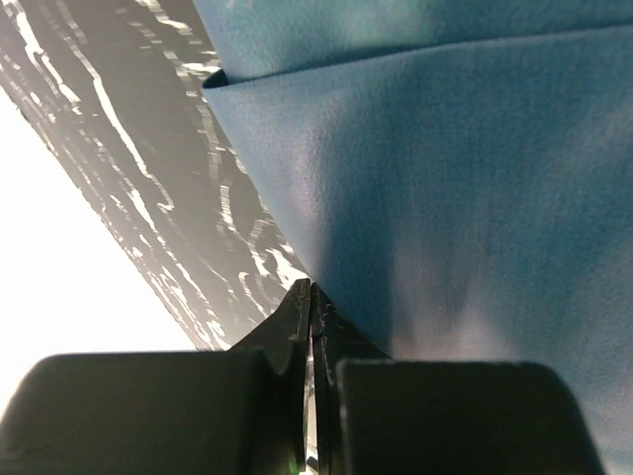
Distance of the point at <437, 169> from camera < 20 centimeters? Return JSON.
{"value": true}
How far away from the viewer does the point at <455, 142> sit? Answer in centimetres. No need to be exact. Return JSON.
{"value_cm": 7}
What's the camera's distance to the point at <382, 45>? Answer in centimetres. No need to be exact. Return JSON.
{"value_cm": 7}
